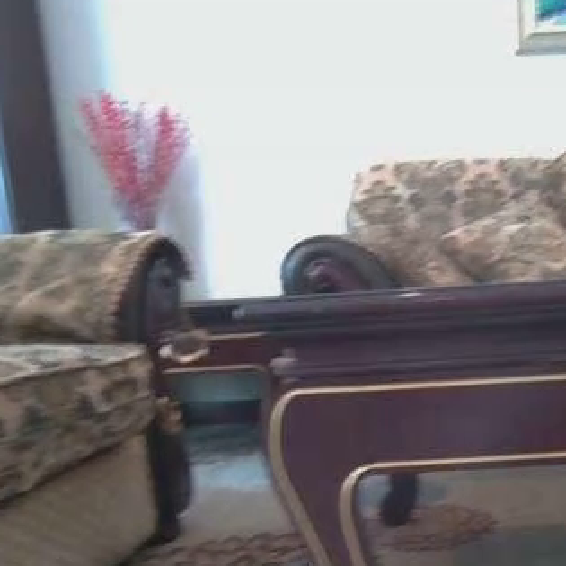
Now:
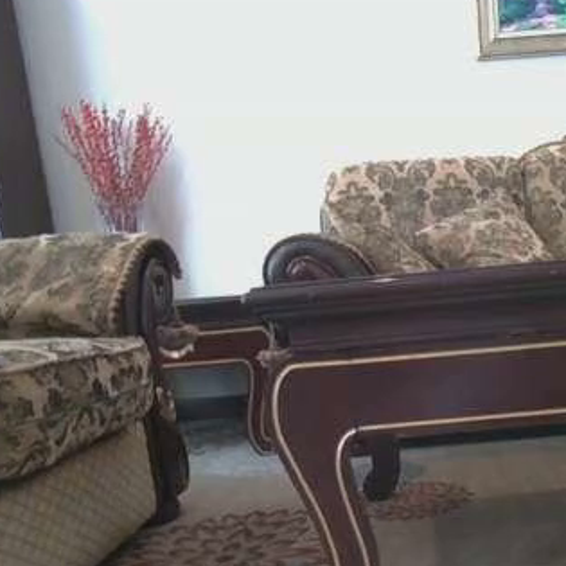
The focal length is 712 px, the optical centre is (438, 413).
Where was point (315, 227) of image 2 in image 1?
[340, 226]
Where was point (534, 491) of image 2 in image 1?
[564, 522]
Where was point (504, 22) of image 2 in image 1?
[541, 15]
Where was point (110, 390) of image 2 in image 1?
[100, 406]
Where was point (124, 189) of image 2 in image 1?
[143, 183]
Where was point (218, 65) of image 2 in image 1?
[243, 57]
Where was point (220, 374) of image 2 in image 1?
[235, 377]
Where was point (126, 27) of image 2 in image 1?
[150, 17]
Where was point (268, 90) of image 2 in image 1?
[294, 84]
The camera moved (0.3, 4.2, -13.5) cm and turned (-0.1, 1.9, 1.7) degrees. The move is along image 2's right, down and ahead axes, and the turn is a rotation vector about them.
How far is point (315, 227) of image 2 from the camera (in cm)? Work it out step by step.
Same point in image 1: (340, 226)
Lens distortion: small
Without the rotation = (340, 226) rotated by (0.1, -1.9, -1.7) degrees = (310, 227)
Parallax in x = 310 − 315 = -5 px, too small to triangulate
Estimated depth ≈ 292.8 cm
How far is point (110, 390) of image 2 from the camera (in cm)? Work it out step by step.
Same point in image 1: (100, 406)
Lens distortion: small
Without the rotation = (100, 406) rotated by (0.1, -1.9, -1.7) degrees = (71, 415)
Parallax in x = 71 − 110 = -39 px
Pixels from centre = 71 − 438 = -367 px
Depth = (focal length × move right − pixels from centre × move ahead) ÷ parallax = (712 × 0.3 − (-367) × (-13.5)) ÷ (-39) = (213.6 − 4954.5) ÷ (-39) = -4740.9 ÷ (-39) = 121.6 cm
